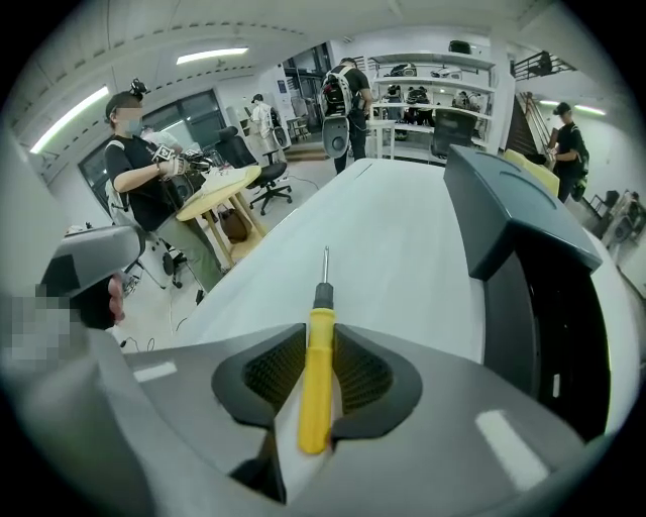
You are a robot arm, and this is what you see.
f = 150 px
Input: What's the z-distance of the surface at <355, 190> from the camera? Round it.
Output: About 25 centimeters.
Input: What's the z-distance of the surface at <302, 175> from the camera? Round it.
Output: About 266 centimeters.
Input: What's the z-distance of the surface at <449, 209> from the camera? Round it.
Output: About 18 centimeters.
